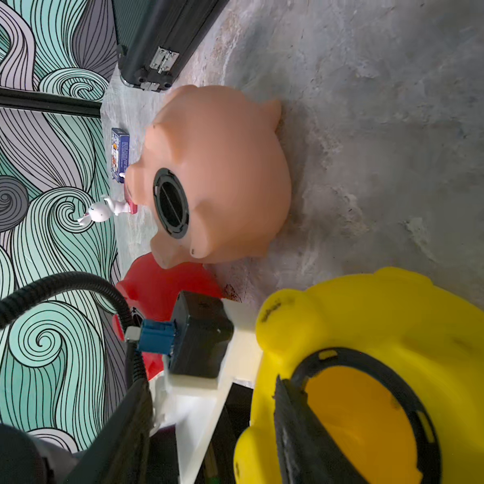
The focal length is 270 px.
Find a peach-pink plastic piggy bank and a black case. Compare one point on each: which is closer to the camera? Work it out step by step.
Peach-pink plastic piggy bank: pixel (210, 175), depth: about 15.1 cm
Black case: pixel (162, 29), depth: about 25.9 cm
Depths: 15.1 < 25.9
Closer: peach-pink plastic piggy bank
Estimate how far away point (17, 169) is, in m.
0.666
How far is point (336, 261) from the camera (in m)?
0.182
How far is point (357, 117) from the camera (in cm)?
16.3
